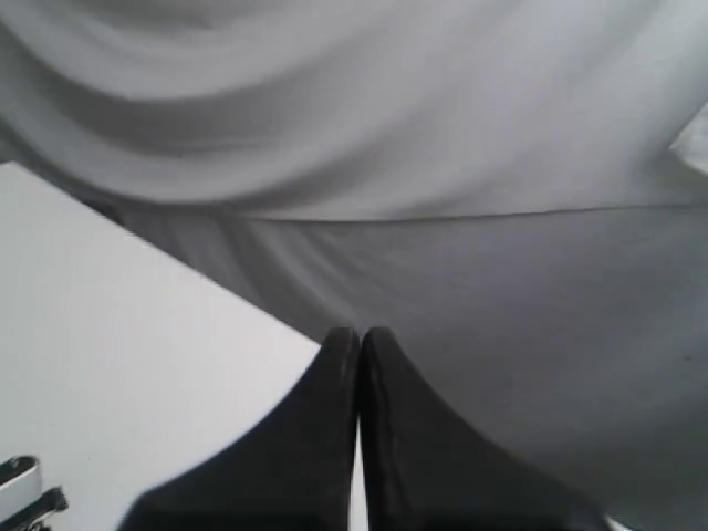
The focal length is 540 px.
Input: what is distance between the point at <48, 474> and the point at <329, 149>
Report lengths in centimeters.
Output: about 83.6 cm
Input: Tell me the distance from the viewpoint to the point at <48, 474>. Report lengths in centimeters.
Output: about 52.9 cm
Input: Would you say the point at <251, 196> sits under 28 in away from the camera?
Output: no
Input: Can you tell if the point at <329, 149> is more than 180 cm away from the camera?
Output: no
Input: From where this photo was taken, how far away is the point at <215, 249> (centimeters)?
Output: about 154.1 cm
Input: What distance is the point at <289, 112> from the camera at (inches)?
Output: about 47.7 in
